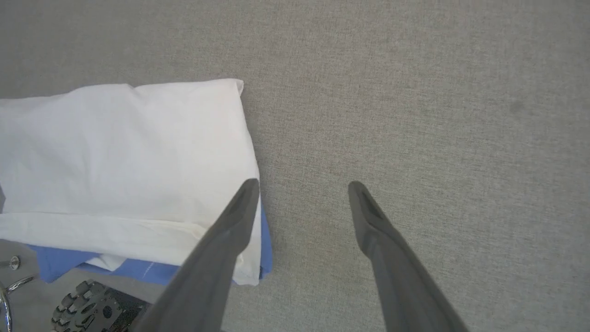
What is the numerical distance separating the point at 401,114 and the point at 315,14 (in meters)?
0.117

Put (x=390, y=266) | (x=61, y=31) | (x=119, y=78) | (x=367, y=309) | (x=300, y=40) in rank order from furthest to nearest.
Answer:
(x=61, y=31)
(x=119, y=78)
(x=300, y=40)
(x=367, y=309)
(x=390, y=266)

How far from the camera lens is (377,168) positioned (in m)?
0.170

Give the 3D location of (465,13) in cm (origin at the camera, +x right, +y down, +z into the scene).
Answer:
(13.7, -12.2, 17.6)

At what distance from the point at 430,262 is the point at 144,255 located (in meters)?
0.205

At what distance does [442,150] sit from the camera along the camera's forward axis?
0.163 meters

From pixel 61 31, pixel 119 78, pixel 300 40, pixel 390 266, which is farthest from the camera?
pixel 61 31

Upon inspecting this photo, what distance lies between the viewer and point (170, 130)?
0.175 metres

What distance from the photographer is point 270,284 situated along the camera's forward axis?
0.177m

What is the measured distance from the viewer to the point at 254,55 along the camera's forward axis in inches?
7.96

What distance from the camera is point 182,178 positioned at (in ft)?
0.560

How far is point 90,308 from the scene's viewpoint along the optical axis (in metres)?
0.489

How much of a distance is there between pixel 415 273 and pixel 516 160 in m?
0.155

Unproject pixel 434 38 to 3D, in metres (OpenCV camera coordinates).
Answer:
(0.110, -0.100, 0.176)

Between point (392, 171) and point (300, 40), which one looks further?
point (300, 40)

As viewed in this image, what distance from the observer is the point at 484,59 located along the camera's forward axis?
168mm

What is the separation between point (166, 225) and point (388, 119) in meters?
0.185

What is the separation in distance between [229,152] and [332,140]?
0.262 ft

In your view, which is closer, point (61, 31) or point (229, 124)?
point (229, 124)

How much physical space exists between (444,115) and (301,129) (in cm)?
10.7

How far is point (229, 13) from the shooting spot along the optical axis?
0.216 m

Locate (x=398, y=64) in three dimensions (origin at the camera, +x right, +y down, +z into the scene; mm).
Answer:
(81, -79, 177)

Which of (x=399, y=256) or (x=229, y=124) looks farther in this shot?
(x=229, y=124)
